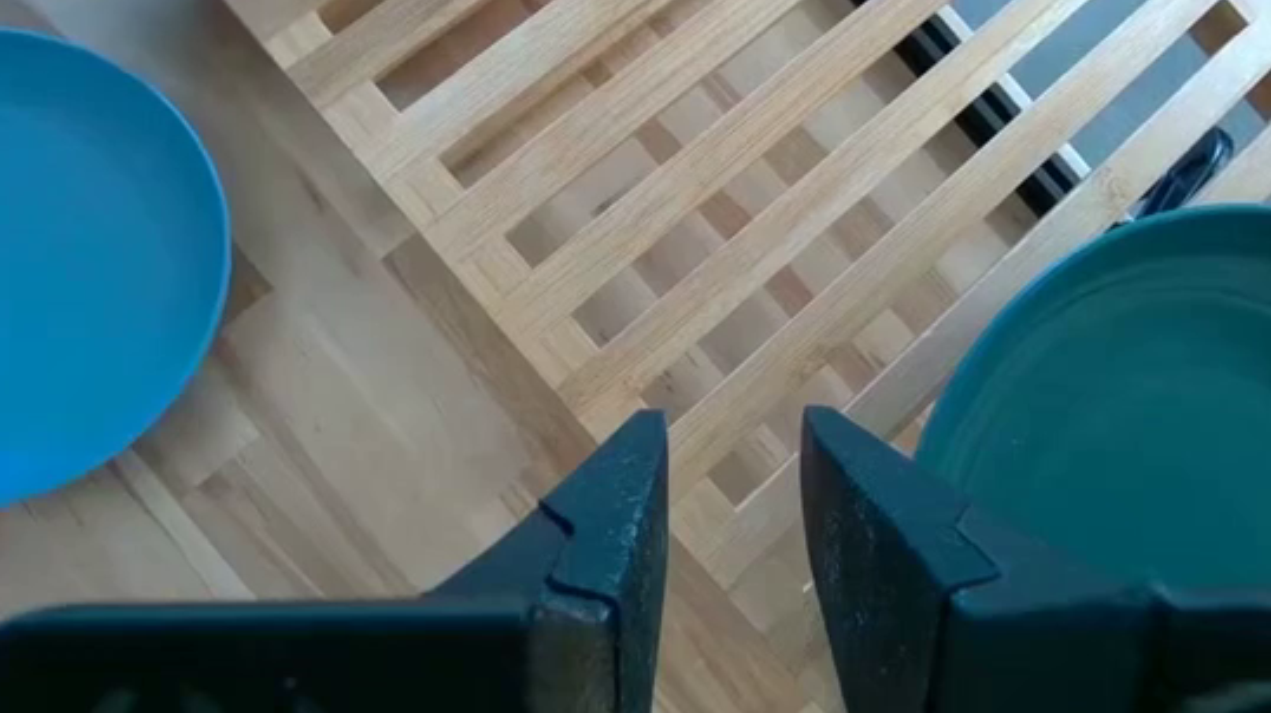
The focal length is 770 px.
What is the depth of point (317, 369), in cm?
34.8
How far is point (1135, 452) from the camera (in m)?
0.193
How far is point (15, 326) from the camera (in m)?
0.329
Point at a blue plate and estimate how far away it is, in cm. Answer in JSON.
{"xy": [62, 204], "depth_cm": 33.7}
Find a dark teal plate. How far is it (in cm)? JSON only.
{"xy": [1168, 423], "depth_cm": 19.3}
